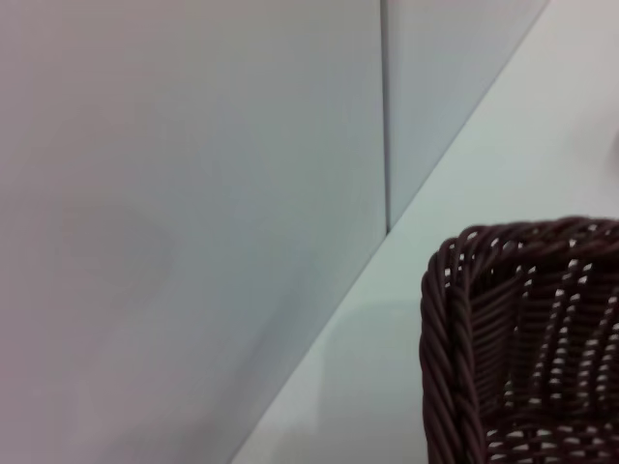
Question: What's the depth to the wall @ (175, 214)? No need to be exact.
Answer: 185 millimeters

Question: Looking at this photo, is the surface at (302, 449) farther from the camera than the surface at (329, 104)?
Answer: yes

Question: How much is the distance from the surface at (132, 305) to the wall @ (175, 214)? No need to be exact.
Answer: 32 millimeters

Question: Estimate how far from the lens the surface at (350, 219) is. No need to be exact.
Answer: 308 millimeters

Question: Measured from the camera, is the surface at (455, 143) farther than the surface at (353, 220)?
Answer: yes

Question: Please tell me the depth of the surface at (132, 305) as seen from the camera. No need to be exact.
Answer: 187 millimeters

Question: Camera-to-surface at (198, 203) range? No need to be exact.
Answer: 193 millimeters

